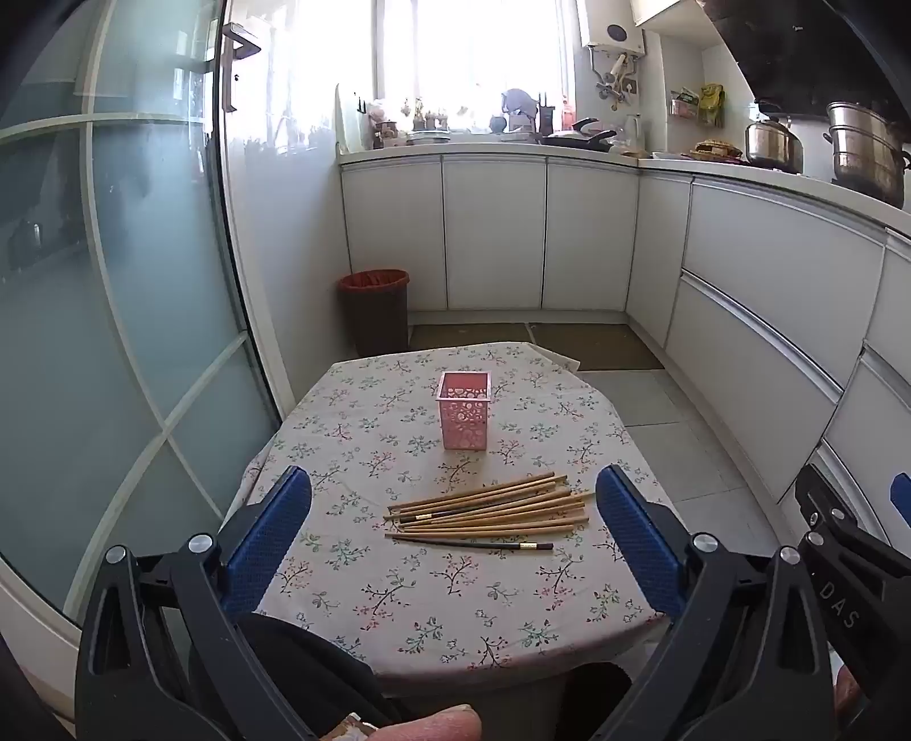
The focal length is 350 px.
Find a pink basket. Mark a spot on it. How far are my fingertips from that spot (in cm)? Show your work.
Where the fingertips would meet: at (455, 464), depth: about 13.1 cm
Pink basket: at (466, 426), depth: about 51.2 cm
Forward = object depth - fingertip depth = 51.2 - 13.1 = 38.1 cm
Right of the fingertips: about 1.6 cm
Down from the fingertips: about 4.3 cm
Straight-line distance = sqrt(forward^2 + right^2 + down^2) = sqrt(38.1^2 + 1.6^2 + 4.3^2) = 38.4 cm
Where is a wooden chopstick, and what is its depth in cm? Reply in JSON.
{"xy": [548, 474], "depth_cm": 47.9}
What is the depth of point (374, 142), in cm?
145.4
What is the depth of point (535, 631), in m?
0.290
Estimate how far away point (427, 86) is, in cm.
145.6
